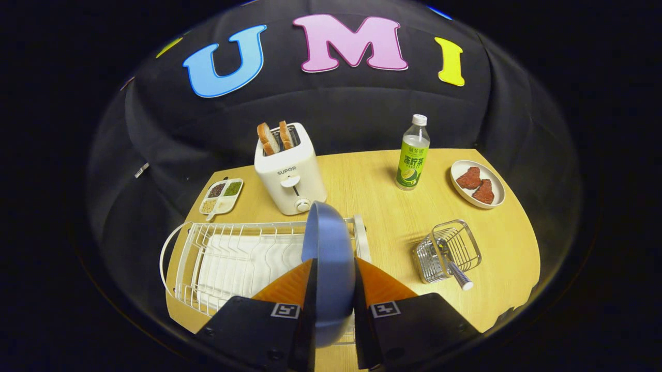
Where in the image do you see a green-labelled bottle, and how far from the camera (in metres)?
(412, 155), 0.323 metres

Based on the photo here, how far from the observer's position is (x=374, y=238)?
32.4 centimetres

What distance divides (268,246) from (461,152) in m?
0.737

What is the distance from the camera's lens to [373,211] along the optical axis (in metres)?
0.376

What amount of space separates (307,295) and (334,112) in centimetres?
54.9

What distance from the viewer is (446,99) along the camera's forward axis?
455mm

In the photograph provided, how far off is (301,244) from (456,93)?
80.5 centimetres

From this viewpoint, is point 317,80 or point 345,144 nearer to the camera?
point 317,80

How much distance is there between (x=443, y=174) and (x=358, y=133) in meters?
0.328

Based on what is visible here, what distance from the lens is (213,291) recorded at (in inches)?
8.55

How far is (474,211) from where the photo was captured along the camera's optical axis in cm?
32.6

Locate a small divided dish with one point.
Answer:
[221,196]

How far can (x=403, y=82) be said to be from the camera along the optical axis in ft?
1.346

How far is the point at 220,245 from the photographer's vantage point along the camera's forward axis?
0.989ft

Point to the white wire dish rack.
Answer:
(227, 258)

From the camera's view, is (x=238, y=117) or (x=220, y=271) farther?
(x=238, y=117)

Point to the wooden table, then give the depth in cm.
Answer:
(372,186), 43.6 cm

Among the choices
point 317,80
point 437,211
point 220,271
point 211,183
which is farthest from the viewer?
point 211,183

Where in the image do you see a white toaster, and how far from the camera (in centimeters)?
[289, 172], 28.8 centimeters

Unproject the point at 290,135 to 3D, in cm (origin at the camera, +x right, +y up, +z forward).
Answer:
(-10.2, 15.3, 36.1)

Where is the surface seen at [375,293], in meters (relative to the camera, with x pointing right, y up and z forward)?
(0.024, -0.068, 0.081)

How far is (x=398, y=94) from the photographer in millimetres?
448

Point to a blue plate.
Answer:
[331, 258]
